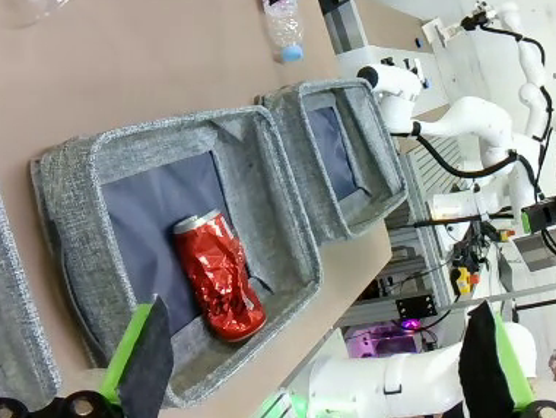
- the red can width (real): 6 centimeters.
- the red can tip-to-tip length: 13 centimeters.
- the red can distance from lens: 50 centimeters.
